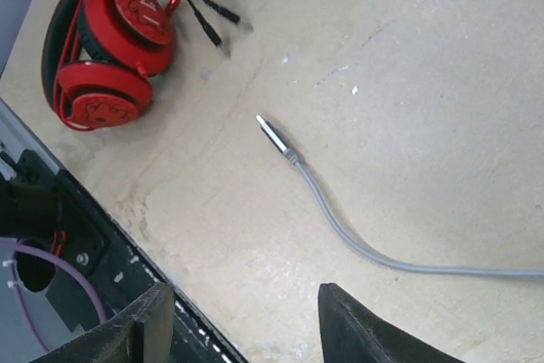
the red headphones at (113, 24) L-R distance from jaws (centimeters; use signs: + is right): -11.6
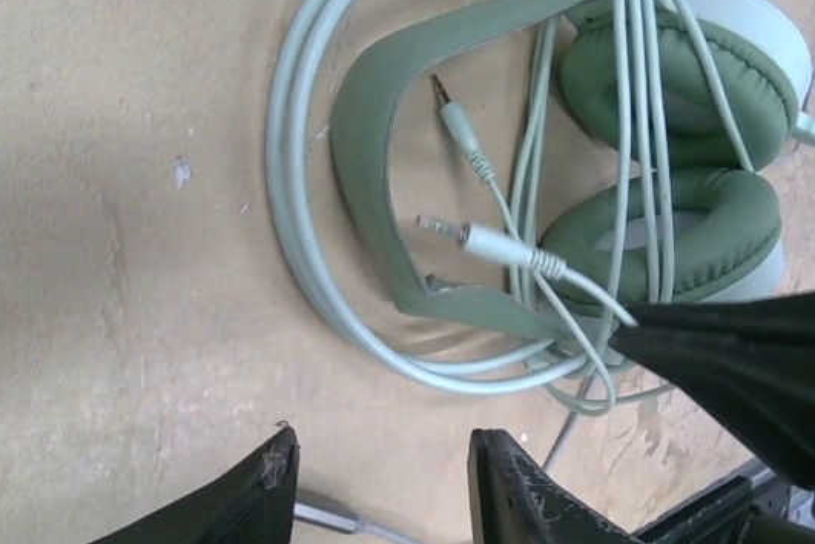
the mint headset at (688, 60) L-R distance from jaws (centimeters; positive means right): 10.2
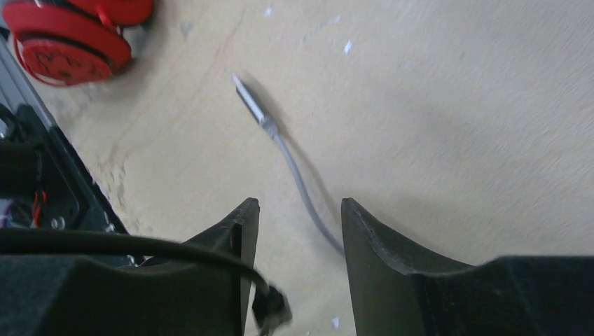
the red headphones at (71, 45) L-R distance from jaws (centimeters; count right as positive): -17.7
